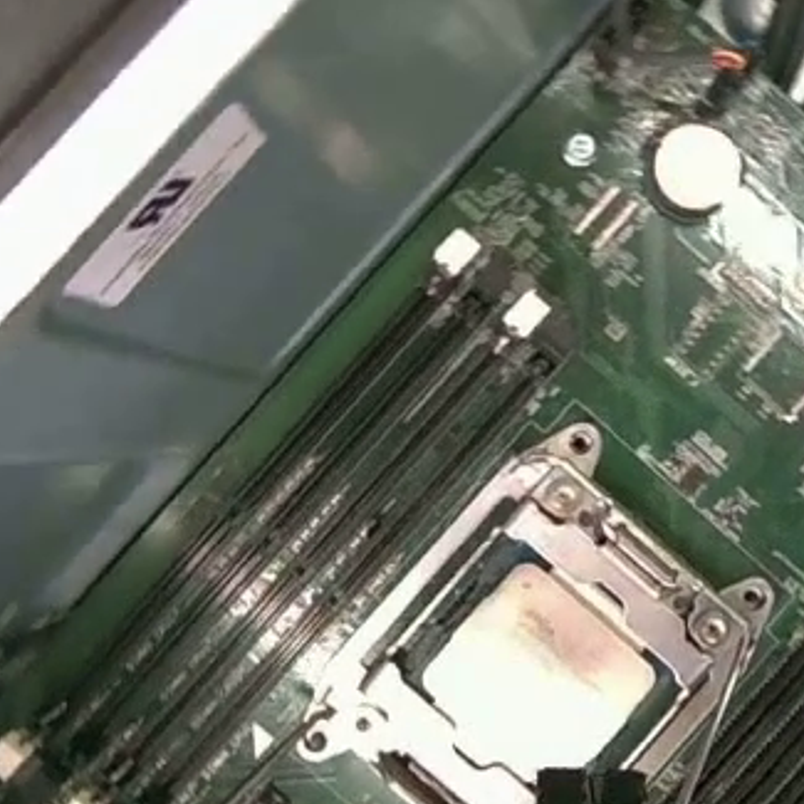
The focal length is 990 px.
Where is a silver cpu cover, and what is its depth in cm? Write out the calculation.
Pixel: (547, 637)
Endpoints: (418, 803), (649, 536)
Size in the image = sqrt((649 - 418)^2 + (803 - 536)^2) = 353 px
Physical size ≈ 8.2 cm
Depth = focal length * physical size / size in the image = 990 * 8.2 / 353 = 23.0 cm
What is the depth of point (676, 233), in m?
0.234
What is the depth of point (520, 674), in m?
0.224
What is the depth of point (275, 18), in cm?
8.3
